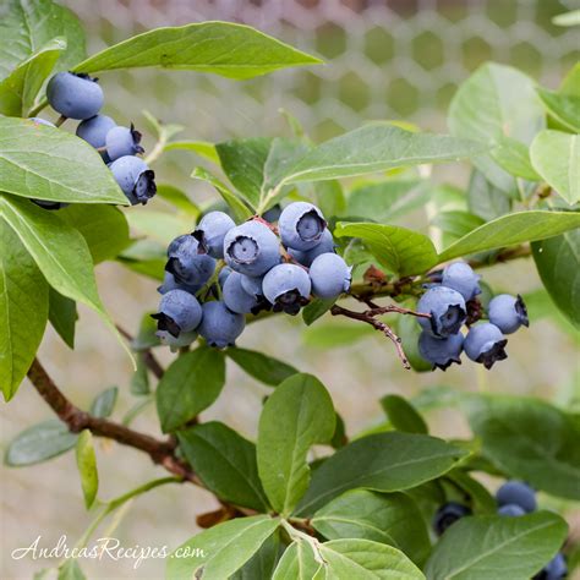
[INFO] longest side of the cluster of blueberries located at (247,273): 5.1 centimeters
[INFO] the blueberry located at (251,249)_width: 1.4 centimeters
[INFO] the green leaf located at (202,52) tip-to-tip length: 6.7 centimeters
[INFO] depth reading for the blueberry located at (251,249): 37.0 centimeters
